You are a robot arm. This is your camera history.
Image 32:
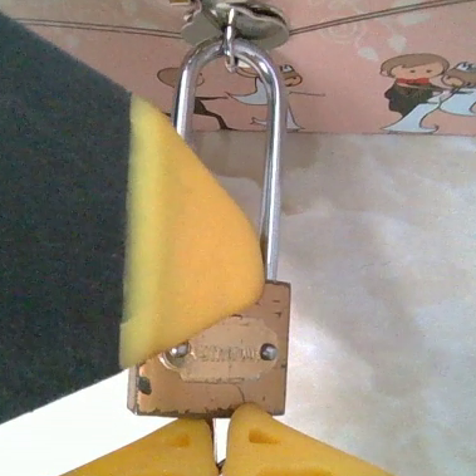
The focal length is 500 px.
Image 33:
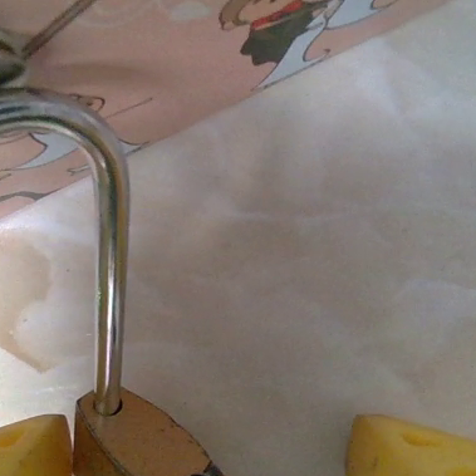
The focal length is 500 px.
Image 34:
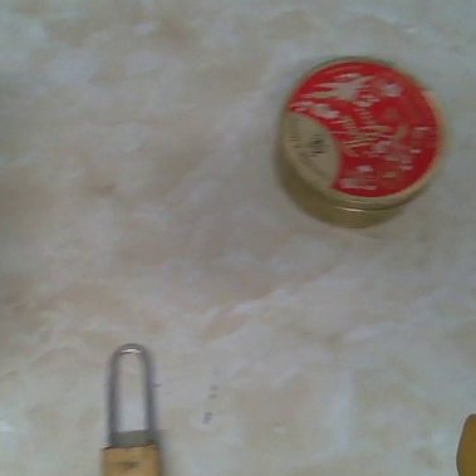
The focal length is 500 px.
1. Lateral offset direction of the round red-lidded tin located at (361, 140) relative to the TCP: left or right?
right
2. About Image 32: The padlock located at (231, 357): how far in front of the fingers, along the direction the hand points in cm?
0.6
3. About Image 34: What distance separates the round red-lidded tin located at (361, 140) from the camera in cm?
28.3
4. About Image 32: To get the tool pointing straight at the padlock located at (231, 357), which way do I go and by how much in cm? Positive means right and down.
(0.3, -1.5)
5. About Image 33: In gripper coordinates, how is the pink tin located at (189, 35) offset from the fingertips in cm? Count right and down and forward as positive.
(-0.4, -7.0, 0.1)
